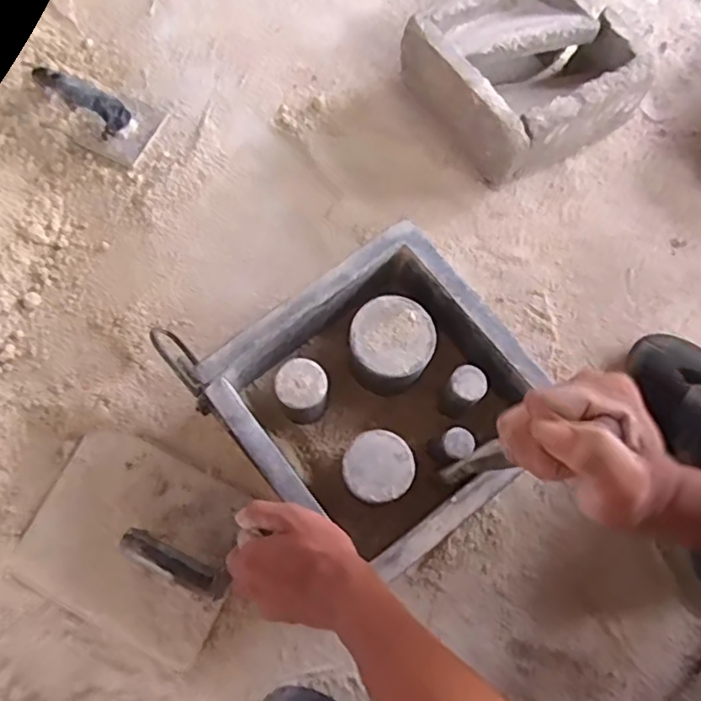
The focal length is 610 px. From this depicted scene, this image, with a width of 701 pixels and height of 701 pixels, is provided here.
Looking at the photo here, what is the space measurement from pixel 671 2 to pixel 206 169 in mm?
641

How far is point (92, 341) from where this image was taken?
65.1 cm

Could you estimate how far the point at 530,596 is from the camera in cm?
58.4

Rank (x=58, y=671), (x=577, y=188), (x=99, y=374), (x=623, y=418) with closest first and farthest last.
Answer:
(x=623, y=418) < (x=58, y=671) < (x=99, y=374) < (x=577, y=188)

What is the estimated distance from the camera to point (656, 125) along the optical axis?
2.470 feet

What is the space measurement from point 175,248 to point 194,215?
45mm

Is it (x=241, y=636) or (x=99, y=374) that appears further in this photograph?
(x=99, y=374)

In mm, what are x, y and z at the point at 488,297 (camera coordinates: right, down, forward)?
(153, -59, 675)

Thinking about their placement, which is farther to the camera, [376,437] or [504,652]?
[504,652]

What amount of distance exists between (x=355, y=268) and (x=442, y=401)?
0.151 metres

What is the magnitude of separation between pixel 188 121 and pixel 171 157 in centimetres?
5.4

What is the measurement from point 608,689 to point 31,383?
2.096 ft

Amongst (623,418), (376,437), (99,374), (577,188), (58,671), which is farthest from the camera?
(577,188)

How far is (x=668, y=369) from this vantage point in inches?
24.29

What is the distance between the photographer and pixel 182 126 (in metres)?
0.734

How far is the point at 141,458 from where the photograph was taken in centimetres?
61.5

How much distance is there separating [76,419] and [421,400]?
1.145 ft

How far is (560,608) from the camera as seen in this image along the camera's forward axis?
0.582 m

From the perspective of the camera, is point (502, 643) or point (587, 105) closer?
point (502, 643)

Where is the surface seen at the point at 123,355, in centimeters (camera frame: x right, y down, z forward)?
(-24.1, 0.5, 64.4)

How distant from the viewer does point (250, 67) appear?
2.458 feet

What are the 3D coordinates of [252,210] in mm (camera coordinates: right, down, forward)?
(-113, -161, 701)

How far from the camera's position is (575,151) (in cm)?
72.7
